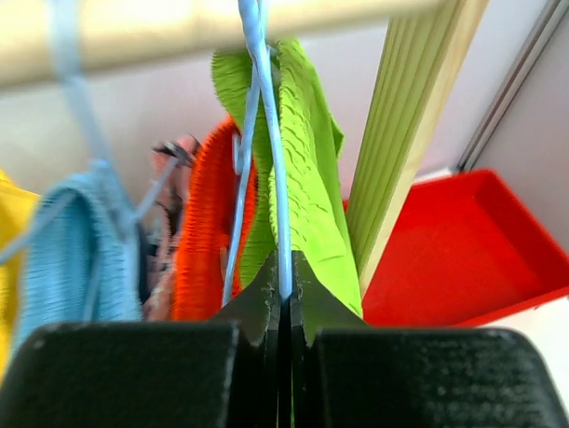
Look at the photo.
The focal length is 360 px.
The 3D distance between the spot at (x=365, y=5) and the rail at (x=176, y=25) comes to 86 mm.
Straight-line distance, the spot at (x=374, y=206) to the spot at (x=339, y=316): 218 mm.
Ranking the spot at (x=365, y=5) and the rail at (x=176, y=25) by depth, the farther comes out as the spot at (x=365, y=5).
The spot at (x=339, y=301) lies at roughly 91 mm from the camera.
